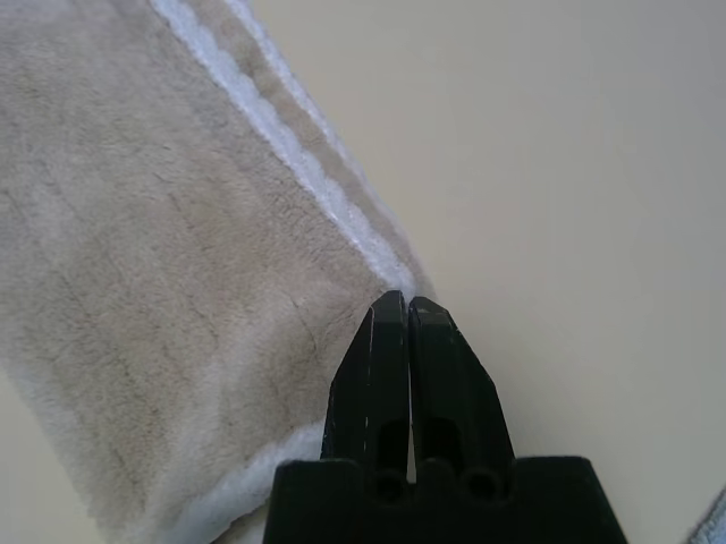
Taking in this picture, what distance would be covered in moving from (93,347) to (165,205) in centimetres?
4.8

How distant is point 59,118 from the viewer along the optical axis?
0.143 m

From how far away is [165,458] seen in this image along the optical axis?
119 mm

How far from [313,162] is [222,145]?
0.102ft

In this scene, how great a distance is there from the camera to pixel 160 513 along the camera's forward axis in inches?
4.55

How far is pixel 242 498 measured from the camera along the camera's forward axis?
4.72 inches

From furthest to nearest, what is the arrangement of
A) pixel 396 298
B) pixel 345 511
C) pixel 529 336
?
pixel 529 336, pixel 396 298, pixel 345 511

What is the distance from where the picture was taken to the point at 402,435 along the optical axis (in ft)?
0.265

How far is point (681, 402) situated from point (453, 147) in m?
0.148

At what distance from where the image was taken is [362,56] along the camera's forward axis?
0.686 ft

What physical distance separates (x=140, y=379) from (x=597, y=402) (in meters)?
0.169

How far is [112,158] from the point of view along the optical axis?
0.143 meters

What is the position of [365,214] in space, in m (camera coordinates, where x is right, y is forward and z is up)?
(0.003, 0.153, 0.019)

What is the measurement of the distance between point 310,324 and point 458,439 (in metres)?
0.071

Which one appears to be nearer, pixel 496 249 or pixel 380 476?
pixel 380 476

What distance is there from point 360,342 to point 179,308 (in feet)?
0.207

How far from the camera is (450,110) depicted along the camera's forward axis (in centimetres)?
21.1

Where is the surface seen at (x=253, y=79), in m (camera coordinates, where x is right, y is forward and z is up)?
(-0.038, 0.161, 0.069)

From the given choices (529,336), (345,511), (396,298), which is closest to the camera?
(345,511)

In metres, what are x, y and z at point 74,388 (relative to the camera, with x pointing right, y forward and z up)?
(-0.078, 0.121, -0.033)

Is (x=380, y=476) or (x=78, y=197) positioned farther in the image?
(x=78, y=197)

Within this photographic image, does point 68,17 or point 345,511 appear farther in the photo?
point 68,17

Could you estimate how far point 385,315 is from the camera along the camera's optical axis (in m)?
0.110
